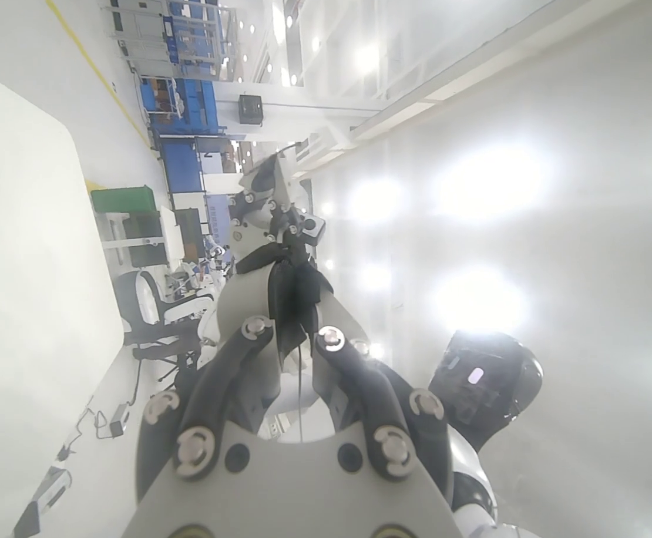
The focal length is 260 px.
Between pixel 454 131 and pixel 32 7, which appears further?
pixel 454 131

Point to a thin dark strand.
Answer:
[286, 148]

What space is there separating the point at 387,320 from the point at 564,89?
216.58 inches

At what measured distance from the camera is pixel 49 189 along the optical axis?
47.4 cm

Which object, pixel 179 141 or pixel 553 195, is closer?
pixel 553 195

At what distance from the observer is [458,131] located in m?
5.623

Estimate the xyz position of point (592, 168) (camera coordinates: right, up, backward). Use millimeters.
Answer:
(3756, 1434, -4168)

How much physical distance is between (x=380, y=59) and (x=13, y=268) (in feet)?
27.019

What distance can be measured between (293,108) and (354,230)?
3.646m

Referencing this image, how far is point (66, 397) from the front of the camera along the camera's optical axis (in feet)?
1.380

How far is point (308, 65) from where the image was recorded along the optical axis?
24.354ft

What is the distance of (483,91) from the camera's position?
204.58 inches

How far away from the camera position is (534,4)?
13.934 ft

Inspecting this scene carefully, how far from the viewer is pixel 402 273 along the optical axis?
6960 mm

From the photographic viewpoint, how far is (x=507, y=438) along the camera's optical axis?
5577mm

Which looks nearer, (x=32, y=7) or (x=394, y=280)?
(x=32, y=7)

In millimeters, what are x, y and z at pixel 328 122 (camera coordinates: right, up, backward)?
(11, 3936, -7114)

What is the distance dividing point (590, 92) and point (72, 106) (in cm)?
623.1
